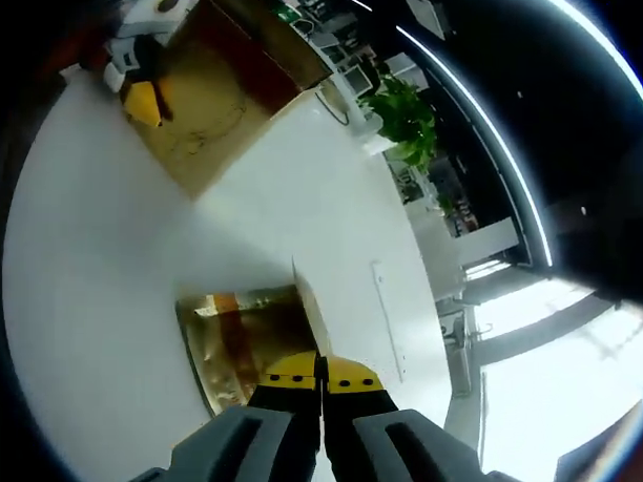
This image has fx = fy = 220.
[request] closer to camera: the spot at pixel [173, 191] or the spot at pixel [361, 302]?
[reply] It's the spot at pixel [173, 191].
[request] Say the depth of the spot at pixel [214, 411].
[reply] It's 12.1 centimetres away.
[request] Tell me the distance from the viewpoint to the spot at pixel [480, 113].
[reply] Roughly 292.9 centimetres.
